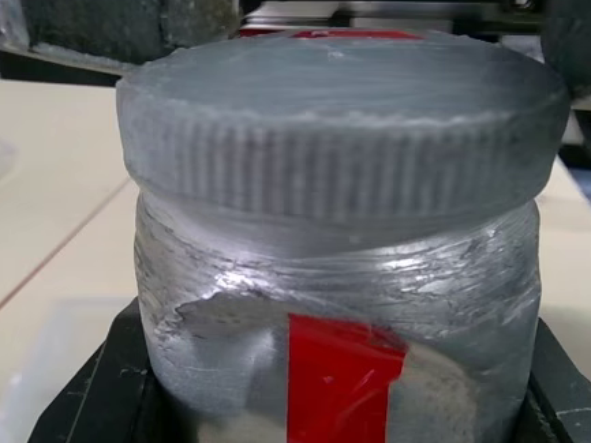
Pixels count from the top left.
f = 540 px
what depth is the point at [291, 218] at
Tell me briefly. The point at [291, 218] lies at roughly 5.2 cm from the camera.
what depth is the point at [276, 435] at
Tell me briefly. The point at [276, 435] lies at roughly 5.9 cm from the camera.
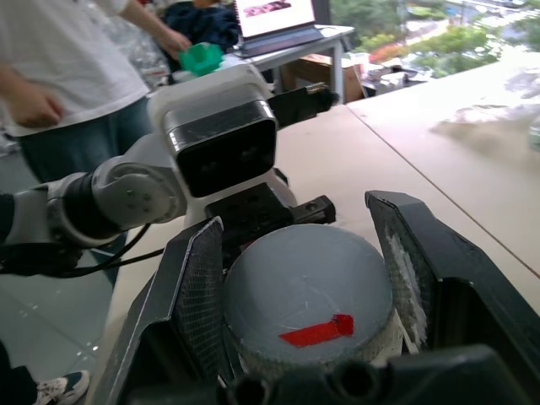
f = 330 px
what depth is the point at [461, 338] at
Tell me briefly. The point at [461, 338] lies at roughly 6.4 cm from the camera.
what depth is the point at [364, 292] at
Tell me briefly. The point at [364, 292] lies at roughly 9.0 cm from the camera.
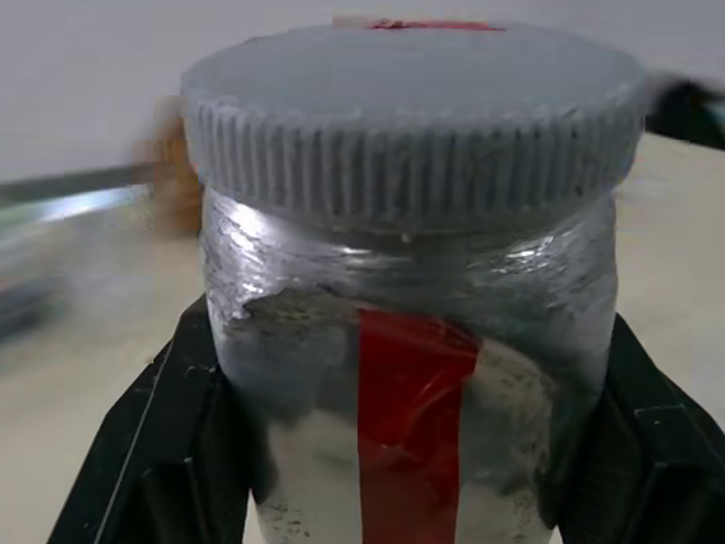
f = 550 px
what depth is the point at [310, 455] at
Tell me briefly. The point at [310, 455] lies at roughly 6.5 cm from the camera.
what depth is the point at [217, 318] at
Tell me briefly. The point at [217, 318] lies at roughly 6.5 cm from the camera.
